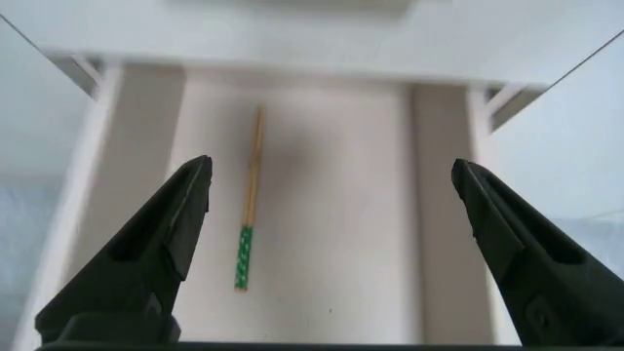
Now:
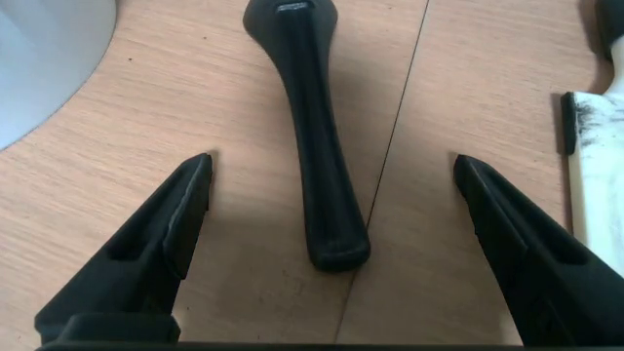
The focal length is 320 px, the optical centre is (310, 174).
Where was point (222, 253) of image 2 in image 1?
out of view
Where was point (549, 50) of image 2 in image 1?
out of view
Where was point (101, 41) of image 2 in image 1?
out of view
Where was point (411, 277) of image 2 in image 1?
out of view
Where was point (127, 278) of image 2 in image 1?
on the gripper
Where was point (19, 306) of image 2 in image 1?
out of view
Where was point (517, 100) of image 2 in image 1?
out of view
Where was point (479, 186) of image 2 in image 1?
on the gripper
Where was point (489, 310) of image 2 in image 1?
out of view
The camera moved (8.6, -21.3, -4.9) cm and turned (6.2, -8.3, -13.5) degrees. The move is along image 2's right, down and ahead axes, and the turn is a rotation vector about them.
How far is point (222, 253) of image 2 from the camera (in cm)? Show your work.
Same point in image 1: out of view, so can't triangulate
Depth by eye ≈ 12.4 cm
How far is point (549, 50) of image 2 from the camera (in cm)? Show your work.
Same point in image 1: out of view, so can't triangulate
Depth by eye ≈ 15.5 cm
